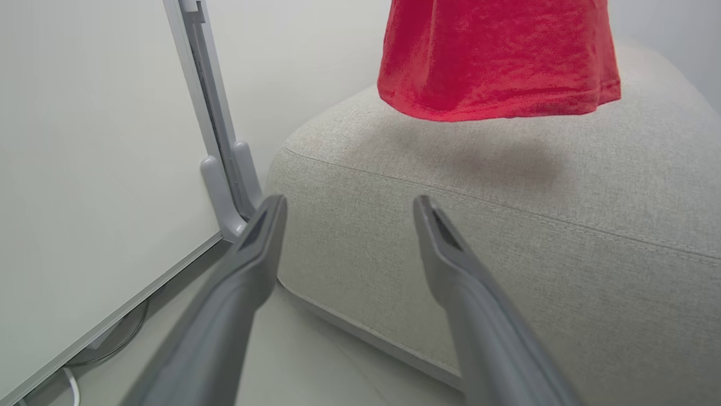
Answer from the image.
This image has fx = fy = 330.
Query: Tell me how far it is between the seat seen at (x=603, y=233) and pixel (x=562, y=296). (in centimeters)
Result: Around 6.1 centimeters
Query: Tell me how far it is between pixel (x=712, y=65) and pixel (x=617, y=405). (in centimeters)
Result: Around 111.0 centimeters
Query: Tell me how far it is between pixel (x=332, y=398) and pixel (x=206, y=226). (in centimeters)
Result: Around 39.9 centimeters
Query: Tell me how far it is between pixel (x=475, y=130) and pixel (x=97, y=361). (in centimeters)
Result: Around 69.5 centimeters
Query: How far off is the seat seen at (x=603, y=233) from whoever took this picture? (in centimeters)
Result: Around 25.9 centimeters
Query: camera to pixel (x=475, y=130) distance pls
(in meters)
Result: Around 0.358 meters
